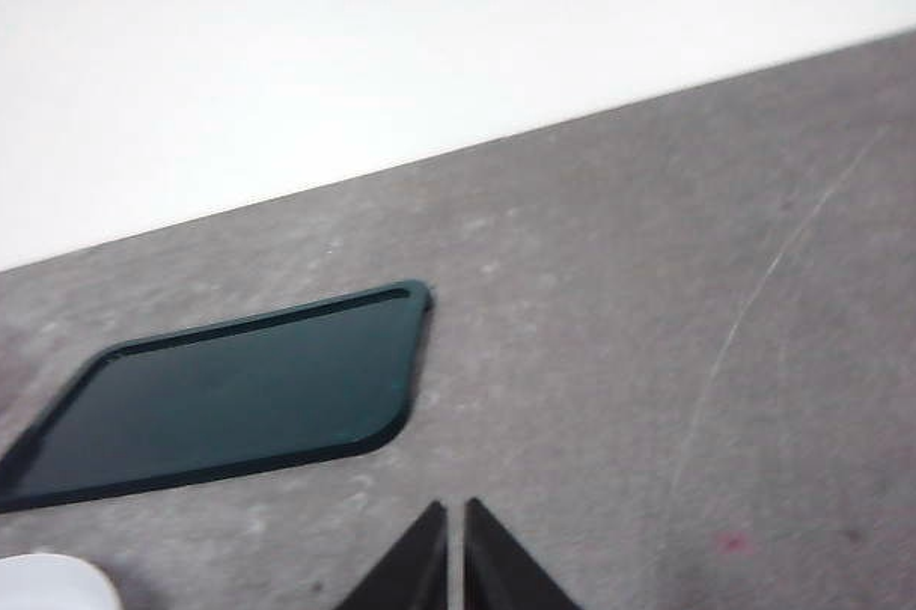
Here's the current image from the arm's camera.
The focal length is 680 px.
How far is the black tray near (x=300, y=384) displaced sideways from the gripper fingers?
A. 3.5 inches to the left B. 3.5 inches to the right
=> A. 3.5 inches to the left
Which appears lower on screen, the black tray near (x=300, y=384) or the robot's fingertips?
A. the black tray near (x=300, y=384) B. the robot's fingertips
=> B. the robot's fingertips
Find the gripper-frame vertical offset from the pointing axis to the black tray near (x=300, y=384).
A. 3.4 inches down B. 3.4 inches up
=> A. 3.4 inches down
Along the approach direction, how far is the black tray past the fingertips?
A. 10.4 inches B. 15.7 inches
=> A. 10.4 inches
